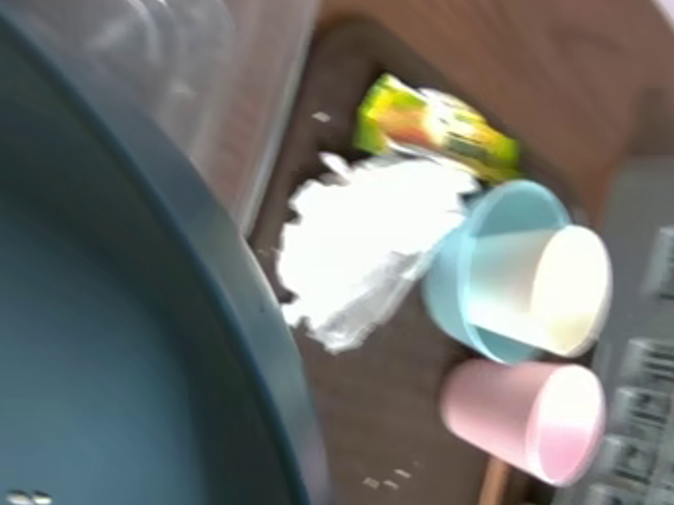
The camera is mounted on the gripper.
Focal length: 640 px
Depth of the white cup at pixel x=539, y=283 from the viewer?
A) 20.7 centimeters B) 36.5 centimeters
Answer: B)
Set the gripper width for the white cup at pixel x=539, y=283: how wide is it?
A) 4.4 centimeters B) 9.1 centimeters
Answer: B)
